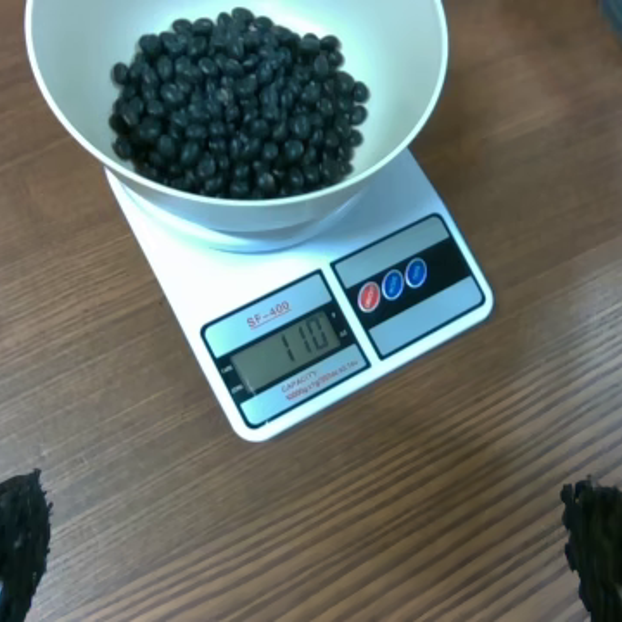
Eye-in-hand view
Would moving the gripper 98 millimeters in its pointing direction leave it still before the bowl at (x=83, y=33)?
yes
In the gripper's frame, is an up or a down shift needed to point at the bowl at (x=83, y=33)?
up
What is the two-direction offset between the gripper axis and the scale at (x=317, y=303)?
left 0.2 centimeters, down 4.7 centimeters
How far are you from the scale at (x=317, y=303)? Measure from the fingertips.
18.9 centimeters
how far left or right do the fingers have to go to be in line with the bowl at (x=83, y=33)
left 10.4 centimeters
